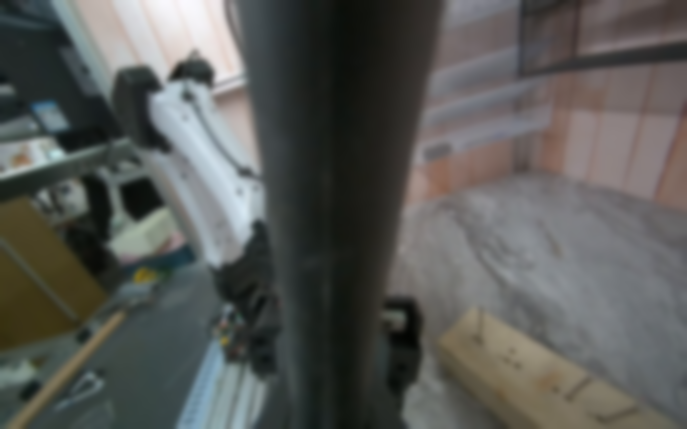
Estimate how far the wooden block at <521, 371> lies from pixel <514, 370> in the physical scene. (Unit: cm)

0.6

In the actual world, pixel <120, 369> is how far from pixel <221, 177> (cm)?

48.5

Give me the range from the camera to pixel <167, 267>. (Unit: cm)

79.6

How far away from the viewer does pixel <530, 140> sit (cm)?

68.7

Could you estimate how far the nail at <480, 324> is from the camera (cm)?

28.7

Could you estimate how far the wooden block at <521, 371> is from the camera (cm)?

25.8

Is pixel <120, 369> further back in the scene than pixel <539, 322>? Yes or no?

yes

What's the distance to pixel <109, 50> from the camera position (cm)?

59.4

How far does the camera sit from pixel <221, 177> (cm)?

28.7

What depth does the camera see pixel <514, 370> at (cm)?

26.1

